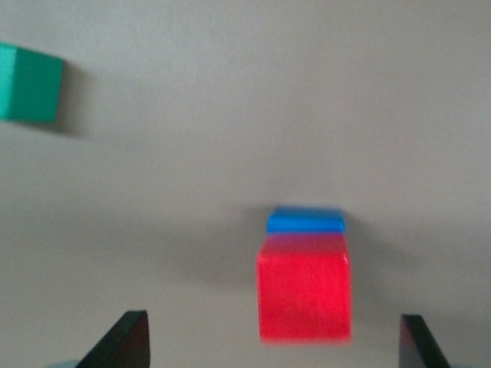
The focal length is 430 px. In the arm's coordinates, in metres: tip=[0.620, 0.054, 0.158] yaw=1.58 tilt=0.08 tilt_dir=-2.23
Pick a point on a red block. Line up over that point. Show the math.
Red block: pixel (304, 290)
Where the gripper would land: (290, 281)
Gap right in the picture ≈ 0.007 m
Gap up in the picture ≈ -0.005 m
Picture right, in the arm's axes = (cos(yaw), sin(yaw)) = (cos(1.58), sin(1.58)) = (-0.009, 1.000)
Picture up, in the arm's axes = (-sin(yaw), cos(yaw)) = (-1.000, -0.009)
Move = gap right × picture right + gap up × picture up = 0.007 × (-0.009, 1.000) + (-0.005) × (-1.000, -0.009) = (0.005, 0.007) m
New position = tip + move = (0.620, 0.054) + (0.005, 0.007) = (0.625, 0.061) m
Distance to move = √(0.005² + 0.007²) = 0.009 m
Lined up before moving (within 0.02 m)? 0.009 < 0.02, so yes
